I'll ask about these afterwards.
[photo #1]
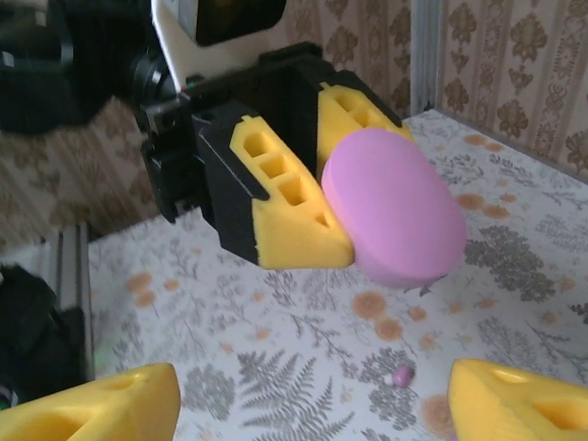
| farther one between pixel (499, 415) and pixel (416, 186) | pixel (416, 186) |
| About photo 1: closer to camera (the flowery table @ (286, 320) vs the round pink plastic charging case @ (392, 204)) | round pink plastic charging case |
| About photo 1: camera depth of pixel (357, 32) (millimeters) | 746 |
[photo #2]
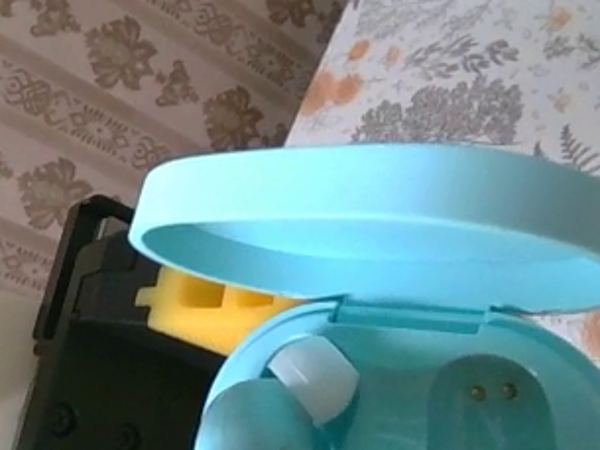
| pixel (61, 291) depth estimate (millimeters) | 157 |
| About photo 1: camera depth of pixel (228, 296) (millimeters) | 520 |
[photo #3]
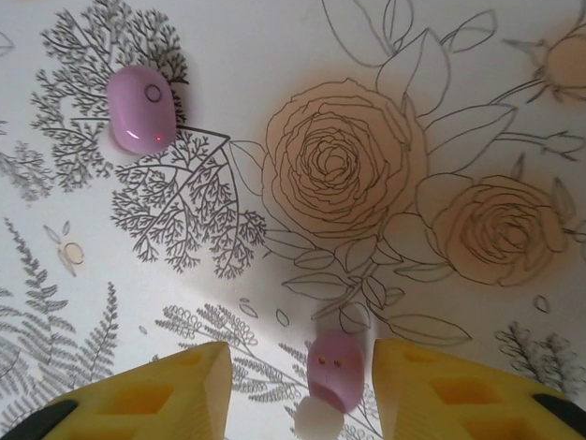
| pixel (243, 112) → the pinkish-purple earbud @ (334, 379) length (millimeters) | 72 |
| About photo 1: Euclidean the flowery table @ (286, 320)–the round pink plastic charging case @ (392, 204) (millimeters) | 367 |
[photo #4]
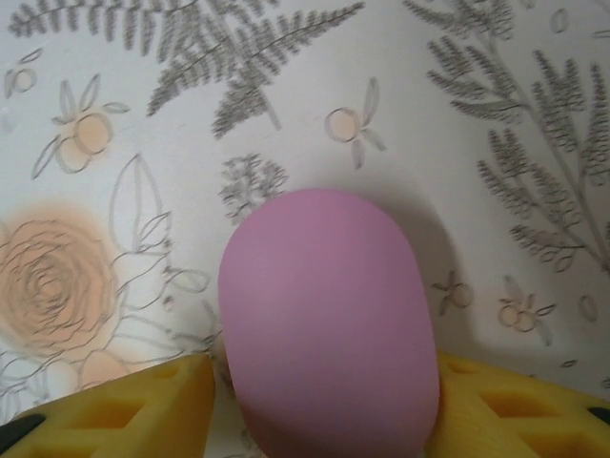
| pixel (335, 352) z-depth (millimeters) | 72 |
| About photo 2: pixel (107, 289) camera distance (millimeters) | 148 |
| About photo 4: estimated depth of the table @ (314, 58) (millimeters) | 94 |
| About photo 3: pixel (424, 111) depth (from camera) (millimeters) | 82 |
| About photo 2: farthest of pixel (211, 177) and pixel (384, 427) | pixel (384, 427) |
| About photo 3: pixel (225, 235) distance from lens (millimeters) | 103 |
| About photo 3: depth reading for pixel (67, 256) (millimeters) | 121 |
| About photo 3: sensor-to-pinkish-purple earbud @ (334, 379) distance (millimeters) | 93 |
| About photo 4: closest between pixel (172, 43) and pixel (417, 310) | pixel (417, 310) |
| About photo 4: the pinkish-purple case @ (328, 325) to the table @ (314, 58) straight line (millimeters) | 66 |
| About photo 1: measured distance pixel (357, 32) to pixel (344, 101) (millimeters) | 654 |
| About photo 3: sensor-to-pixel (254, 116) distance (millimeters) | 93 |
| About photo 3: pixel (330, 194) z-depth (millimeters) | 92 |
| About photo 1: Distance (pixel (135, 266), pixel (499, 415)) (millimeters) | 603 |
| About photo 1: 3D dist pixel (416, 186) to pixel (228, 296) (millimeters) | 421 |
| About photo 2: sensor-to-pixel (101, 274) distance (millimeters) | 151 |
